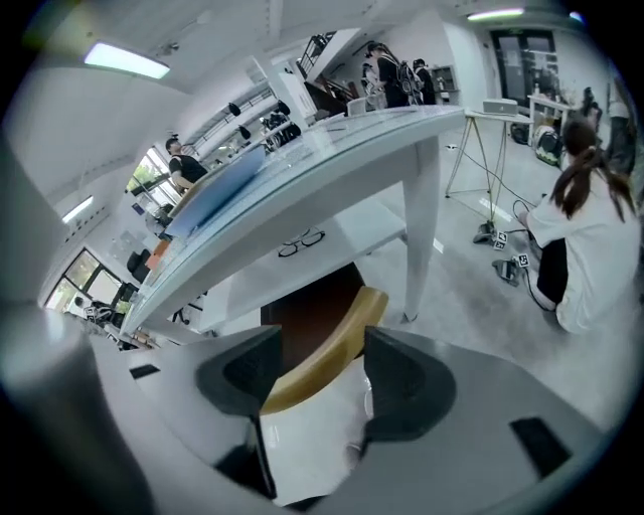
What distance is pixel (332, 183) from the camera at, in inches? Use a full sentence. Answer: By my estimate, pixel (332, 183) is 5.5 in from the camera.
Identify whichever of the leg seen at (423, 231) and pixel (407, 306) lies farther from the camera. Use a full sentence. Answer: Of the leg seen at (423, 231) and pixel (407, 306), the more remote from the camera is pixel (407, 306).
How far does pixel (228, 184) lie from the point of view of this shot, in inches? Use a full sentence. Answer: Pixel (228, 184) has a depth from the camera of 7.1 in.
